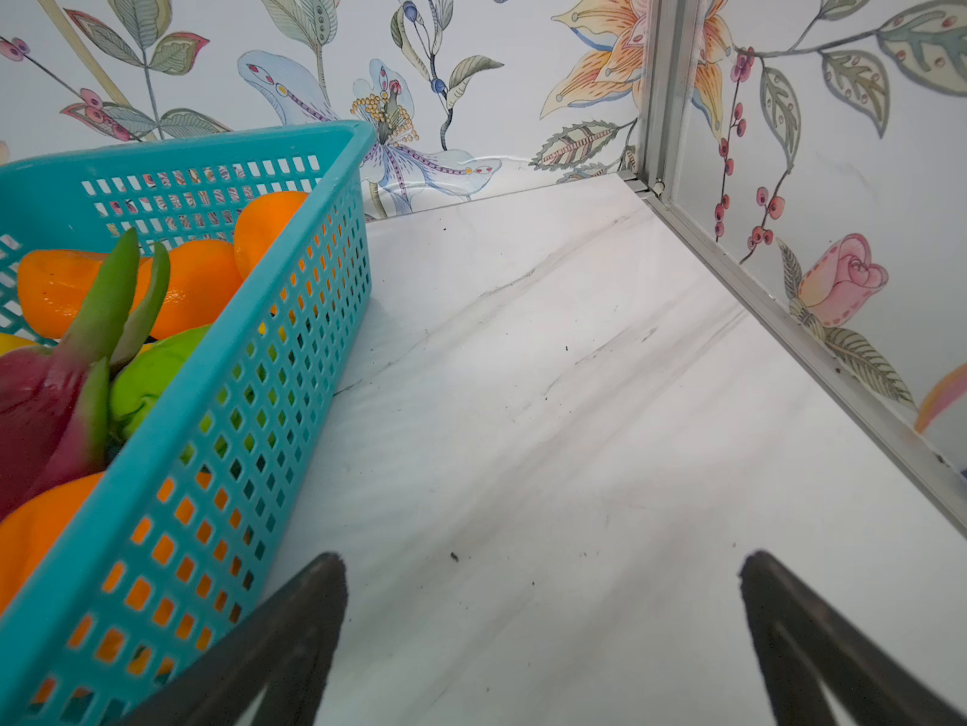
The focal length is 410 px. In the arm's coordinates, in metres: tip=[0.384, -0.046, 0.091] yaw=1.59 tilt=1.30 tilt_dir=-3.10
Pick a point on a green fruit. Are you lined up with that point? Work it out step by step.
Green fruit: pixel (144, 379)
Spot straight below the gripper: (551, 665)
Gap right in the picture: about -0.170 m
Gap up in the picture: about 0.085 m
Picture right, in the arm's axes = (cos(yaw), sin(yaw)) = (cos(1.59), sin(1.59)) = (-0.019, 1.000)
Picture up, in the arm's axes = (-sin(yaw), cos(yaw)) = (-1.000, -0.019)
Move = gap right * picture right + gap up * picture up = -0.170 * (-0.019, 1.000) + 0.085 * (-1.000, -0.019) = (-0.082, -0.172) m
Target = tip + move = (0.384, -0.046) + (-0.082, -0.172) = (0.302, -0.218) m
Length of the move = sqrt((-0.082)^2 + (-0.172)^2) = 0.191 m
Lined up (within 0.02 m)? 0.191 >= 0.02, so no
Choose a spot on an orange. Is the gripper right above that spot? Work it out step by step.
Orange: pixel (269, 213)
Spot straight below the gripper: (551, 665)
Gap right in the picture: about -0.163 m
Gap up in the picture: about 0.200 m
Picture right, in the arm's axes = (cos(yaw), sin(yaw)) = (cos(1.59), sin(1.59)) = (-0.019, 1.000)
Picture up, in the arm's axes = (-sin(yaw), cos(yaw)) = (-1.000, -0.019)
Move = gap right * picture right + gap up * picture up = -0.163 * (-0.019, 1.000) + 0.200 * (-1.000, -0.019) = (-0.197, -0.167) m
Target = tip + move = (0.384, -0.046) + (-0.197, -0.167) = (0.187, -0.213) m
Length of the move = sqrt((-0.197)^2 + (-0.167)^2) = 0.258 m
Lined up (within 0.02 m)? 0.258 >= 0.02, so no
